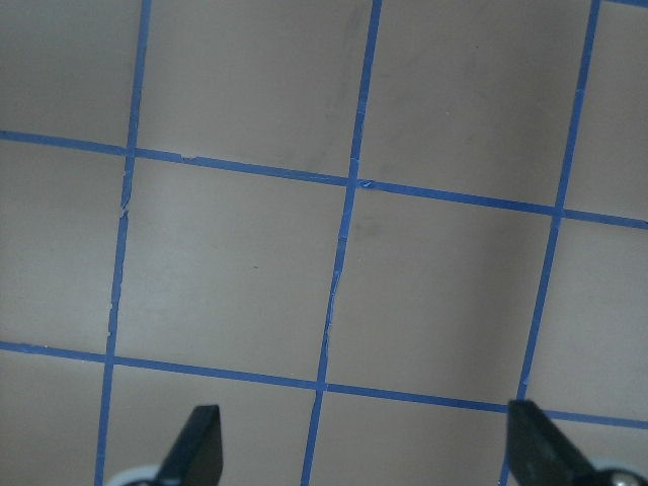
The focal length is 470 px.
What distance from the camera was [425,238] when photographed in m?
0.534

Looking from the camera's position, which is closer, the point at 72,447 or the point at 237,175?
the point at 237,175

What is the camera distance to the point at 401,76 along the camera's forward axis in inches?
20.08

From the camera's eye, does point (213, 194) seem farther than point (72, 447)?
No

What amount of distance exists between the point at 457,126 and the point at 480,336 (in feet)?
0.798

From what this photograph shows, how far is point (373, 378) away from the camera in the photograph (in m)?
0.554

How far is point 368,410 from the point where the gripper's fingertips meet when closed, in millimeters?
424

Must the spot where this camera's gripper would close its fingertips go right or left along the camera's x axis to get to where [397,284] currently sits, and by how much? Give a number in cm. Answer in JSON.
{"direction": "right", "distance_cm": 7.0}

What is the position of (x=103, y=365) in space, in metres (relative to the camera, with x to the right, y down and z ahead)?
(-0.256, 0.139, 0.543)

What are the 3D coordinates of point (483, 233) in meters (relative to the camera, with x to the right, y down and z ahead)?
(0.180, -0.013, 0.535)

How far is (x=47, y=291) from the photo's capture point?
20.88 inches

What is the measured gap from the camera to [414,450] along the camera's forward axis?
56.7cm

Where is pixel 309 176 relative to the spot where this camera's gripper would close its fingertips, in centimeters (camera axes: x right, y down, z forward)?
(-3.0, -13.3, 36.1)

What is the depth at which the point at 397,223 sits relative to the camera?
1.740 ft

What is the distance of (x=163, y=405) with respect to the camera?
1.809 feet

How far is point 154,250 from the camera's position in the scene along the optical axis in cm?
52.7

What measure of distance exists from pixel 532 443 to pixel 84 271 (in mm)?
518

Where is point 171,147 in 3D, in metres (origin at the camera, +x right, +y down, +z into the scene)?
(-0.168, -0.106, 0.513)

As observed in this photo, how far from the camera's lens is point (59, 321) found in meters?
0.535

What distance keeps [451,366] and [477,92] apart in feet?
1.025

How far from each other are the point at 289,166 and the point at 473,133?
207 millimetres

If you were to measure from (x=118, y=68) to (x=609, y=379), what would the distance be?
0.663 meters

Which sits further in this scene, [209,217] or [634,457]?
[634,457]

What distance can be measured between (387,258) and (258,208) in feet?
0.511

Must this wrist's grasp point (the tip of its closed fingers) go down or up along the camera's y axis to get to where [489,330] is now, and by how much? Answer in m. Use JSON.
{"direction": "down", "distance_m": 0.043}
